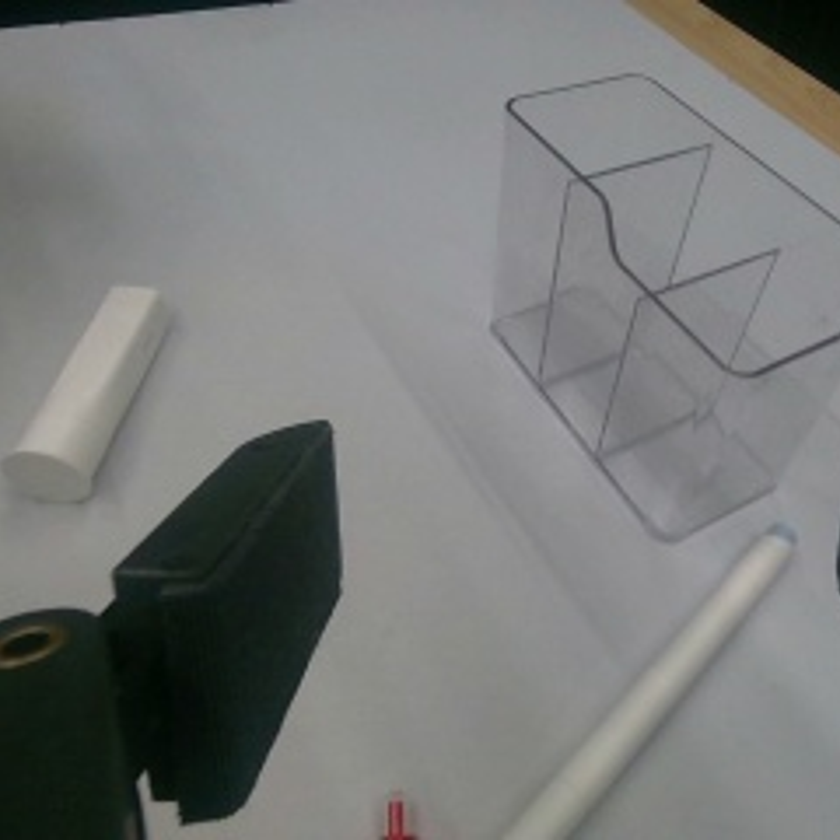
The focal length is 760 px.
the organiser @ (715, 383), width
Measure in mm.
135 mm.
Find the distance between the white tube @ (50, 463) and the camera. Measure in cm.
24.1 cm.
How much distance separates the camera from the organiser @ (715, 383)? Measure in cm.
21.3 cm.
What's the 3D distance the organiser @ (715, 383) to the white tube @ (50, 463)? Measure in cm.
20.7 cm.
